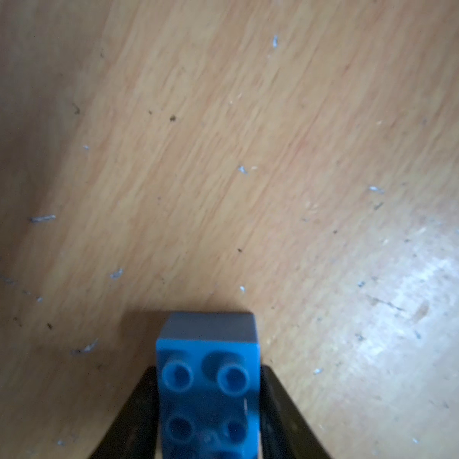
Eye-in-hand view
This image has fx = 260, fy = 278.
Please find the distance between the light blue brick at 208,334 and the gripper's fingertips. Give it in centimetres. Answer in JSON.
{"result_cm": 2.7}
